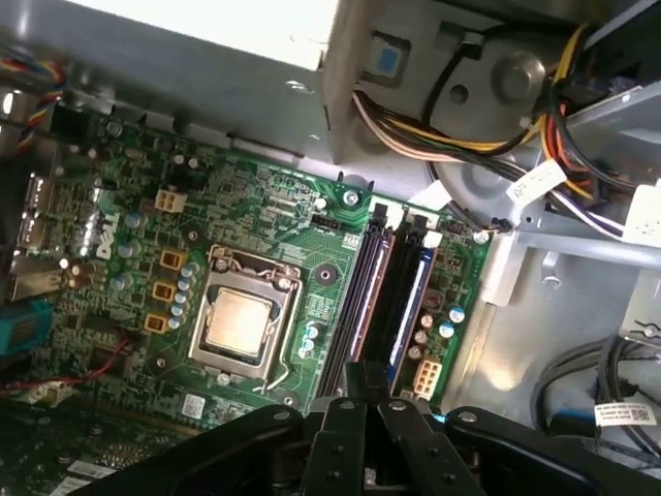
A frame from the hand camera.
Query: Say the depth of the board at 123,207. (Unit: millimeters)
Result: 222
Query: How far does the spot at pixel 159,156 lie from the point of view of this shot, in millimeters?
Result: 219
Query: So how far away from us is the CPU socket at 243,320 in this picture, in millimeters?
Result: 221
Query: Depth reading at the spot at pixel 422,262, in millimeters?
Result: 197
Query: Please tell me the depth of the spot at pixel 445,440 as seen from the camera. (Unit: millimeters)
Result: 96
Query: What's the camera's distance to the spot at pixel 125,273, in millimeters?
Result: 226
Query: Depth of the spot at pixel 404,211 from the viewer, in millimeters?
Result: 213
Query: Give me the range from the camera to the spot at pixel 51,406. (Unit: millimeters)
Result: 219
